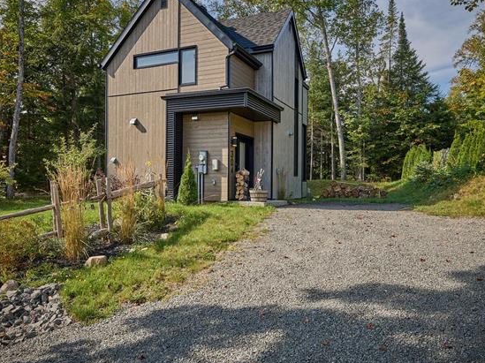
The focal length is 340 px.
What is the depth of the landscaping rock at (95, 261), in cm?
482.4
